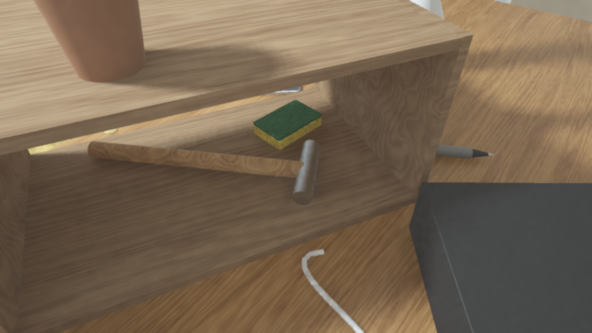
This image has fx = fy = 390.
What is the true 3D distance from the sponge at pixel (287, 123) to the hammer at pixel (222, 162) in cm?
About 13.0 centimeters.

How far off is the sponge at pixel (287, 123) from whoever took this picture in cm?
About 63.3 centimeters.

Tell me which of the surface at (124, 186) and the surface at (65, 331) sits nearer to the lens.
The surface at (65, 331).

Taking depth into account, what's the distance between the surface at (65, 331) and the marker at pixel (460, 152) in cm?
About 57.5 centimeters.

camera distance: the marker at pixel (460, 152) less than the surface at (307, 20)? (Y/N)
N.

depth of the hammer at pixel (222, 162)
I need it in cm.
About 56.8 centimeters.

